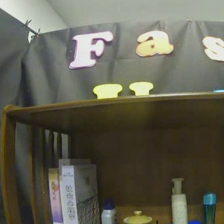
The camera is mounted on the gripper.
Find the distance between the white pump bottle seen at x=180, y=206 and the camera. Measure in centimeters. around 50.9 centimeters
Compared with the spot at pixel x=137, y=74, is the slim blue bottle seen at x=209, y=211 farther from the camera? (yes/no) no
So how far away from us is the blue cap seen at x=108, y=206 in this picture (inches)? around 20.5 inches
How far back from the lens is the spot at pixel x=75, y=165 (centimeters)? around 49.4 centimeters
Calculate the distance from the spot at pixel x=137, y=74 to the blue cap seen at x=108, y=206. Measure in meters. around 0.921 meters
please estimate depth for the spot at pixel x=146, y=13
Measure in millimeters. around 2641 millimeters
